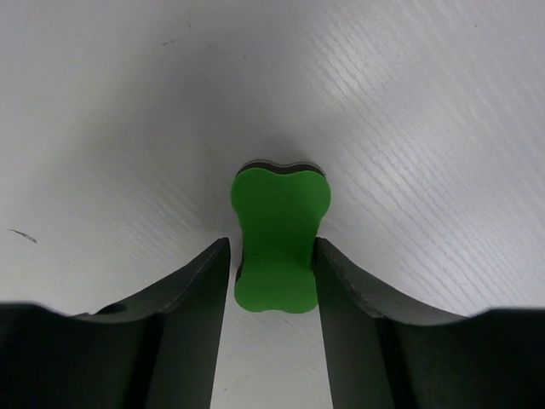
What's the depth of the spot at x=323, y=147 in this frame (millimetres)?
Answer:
141 millimetres
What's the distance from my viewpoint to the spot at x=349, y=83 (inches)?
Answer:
5.1 inches
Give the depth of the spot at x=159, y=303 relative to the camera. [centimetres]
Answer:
7.9 centimetres
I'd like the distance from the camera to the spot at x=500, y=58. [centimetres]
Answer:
12.4 centimetres
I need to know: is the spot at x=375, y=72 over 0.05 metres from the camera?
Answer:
Yes
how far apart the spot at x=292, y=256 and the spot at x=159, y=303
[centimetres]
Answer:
7.7 centimetres
